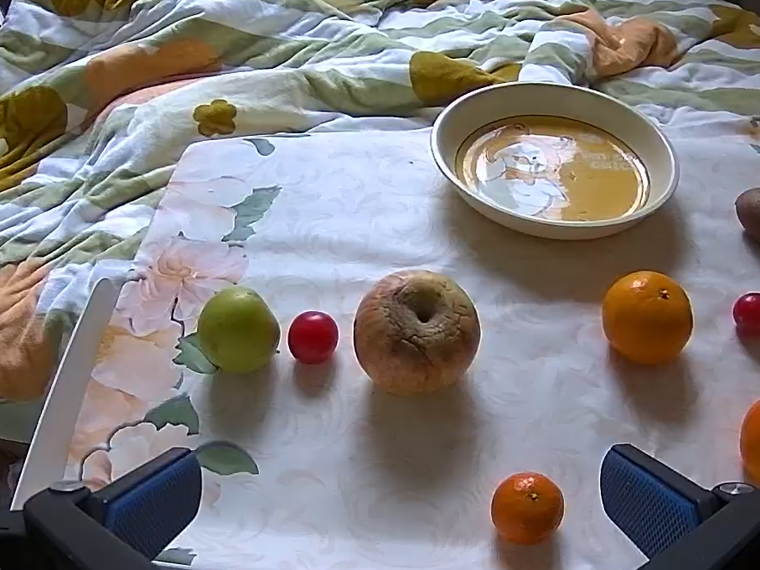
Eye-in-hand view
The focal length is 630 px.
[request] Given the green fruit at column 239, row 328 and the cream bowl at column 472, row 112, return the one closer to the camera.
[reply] green fruit
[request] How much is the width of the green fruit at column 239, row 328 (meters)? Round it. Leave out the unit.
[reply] 0.05
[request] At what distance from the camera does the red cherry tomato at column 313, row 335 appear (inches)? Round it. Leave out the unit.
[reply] 14
